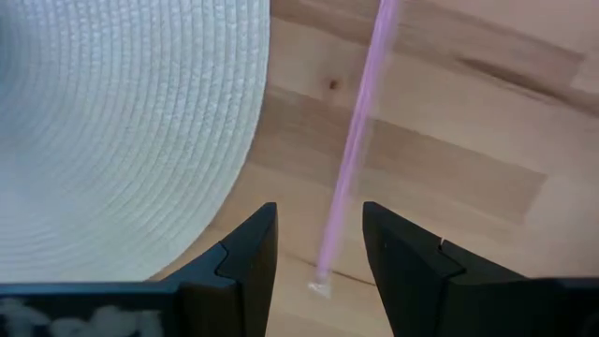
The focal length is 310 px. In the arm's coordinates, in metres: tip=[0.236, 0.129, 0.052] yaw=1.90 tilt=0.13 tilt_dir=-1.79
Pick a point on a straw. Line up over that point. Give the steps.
Straw: at (351, 160)
Going straight down, the gripper lands at: (329, 167)
Gap right in the picture ≈ 0.012 m
Gap up in the picture ≈ 0.004 m
Picture right, in the arm's axes = (cos(yaw), sin(yaw)) = (cos(1.90), sin(1.90)) = (-0.323, 0.946)
Picture up, in the arm's axes = (-sin(yaw), cos(yaw)) = (-0.946, -0.323)
Move = gap right * picture right + gap up * picture up = 0.012 * (-0.323, 0.946) + 0.004 * (-0.946, -0.323) = (-0.008, 0.010) m
Goal = tip + move = (0.236, 0.129) + (-0.008, 0.010) = (0.228, 0.139) m
Distance to move = sqrt((-0.008)^2 + 0.010^2) = 0.013 m
Lined up before moving (within 0.02 m)? 0.013 < 0.02, so yes
